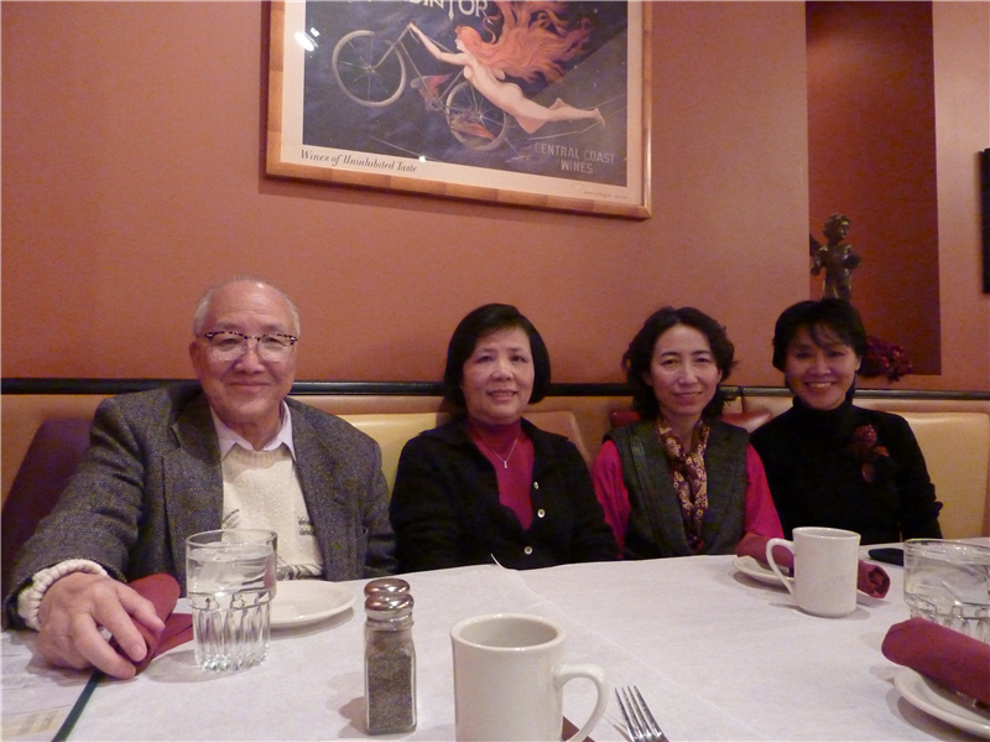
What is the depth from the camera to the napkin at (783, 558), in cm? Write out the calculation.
Opposite edges: (739, 544), (889, 586)
True size across the view ≈ 21.4 cm
Size in pixels = √((889 - 739)² + (586 - 544)²) = 156 px
Focal length ≈ 710 px
Distance from the camera = focal length · true size / size in pixels = 710 · 21.4 / 156 = 97.4 cm
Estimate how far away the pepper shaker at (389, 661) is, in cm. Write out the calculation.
Opposite edges: (388, 590), (390, 734)
True size across the view ≈ 11.6 cm
Size in pixels = √((390 - 388)² + (734 - 590)²) = 144 px
Distance from the camera = focal length · true size / size in pixels = 710 · 11.6 / 144 = 57.2 cm
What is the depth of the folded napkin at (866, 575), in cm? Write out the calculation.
Opposite edges: (741, 543), (889, 585)
True size across the view ≈ 21.2 cm
Size in pixels = √((889 - 741)² + (585 - 543)²) = 154 px
Distance from the camera = focal length · true size / size in pixels = 710 · 21.2 / 154 = 97.7 cm
